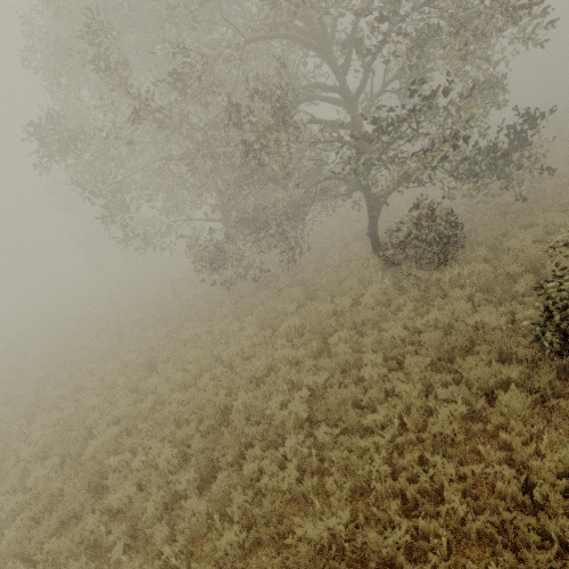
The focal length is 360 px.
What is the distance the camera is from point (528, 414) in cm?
558

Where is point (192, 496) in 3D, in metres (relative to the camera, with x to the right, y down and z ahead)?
(-1.57, 3.66, 5.94)

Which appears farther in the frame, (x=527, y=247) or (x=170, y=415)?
(x=527, y=247)

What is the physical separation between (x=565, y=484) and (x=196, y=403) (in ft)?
24.0

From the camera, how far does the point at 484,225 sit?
15.1m

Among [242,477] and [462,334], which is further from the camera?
[462,334]

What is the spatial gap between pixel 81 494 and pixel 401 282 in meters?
10.7

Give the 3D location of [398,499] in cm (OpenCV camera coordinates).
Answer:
(174, 328, 530)

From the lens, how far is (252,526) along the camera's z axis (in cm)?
571

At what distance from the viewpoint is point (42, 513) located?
748 centimetres

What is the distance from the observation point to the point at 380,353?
336 inches

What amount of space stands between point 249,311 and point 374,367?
763 centimetres

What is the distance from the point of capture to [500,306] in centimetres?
933

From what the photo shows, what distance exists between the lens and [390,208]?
22.6m

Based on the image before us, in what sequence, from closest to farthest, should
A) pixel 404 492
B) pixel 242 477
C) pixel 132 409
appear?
pixel 404 492, pixel 242 477, pixel 132 409

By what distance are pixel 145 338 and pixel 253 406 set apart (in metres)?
10.3

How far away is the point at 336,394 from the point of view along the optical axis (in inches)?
300

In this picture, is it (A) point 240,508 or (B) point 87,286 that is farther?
(B) point 87,286

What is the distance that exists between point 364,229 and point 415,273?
30.3 ft

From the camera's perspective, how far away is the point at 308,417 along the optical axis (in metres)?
7.63

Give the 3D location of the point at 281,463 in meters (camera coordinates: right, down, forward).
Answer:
(-0.05, 3.46, 6.72)

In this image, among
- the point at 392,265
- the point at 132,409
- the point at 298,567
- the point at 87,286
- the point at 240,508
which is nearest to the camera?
the point at 298,567
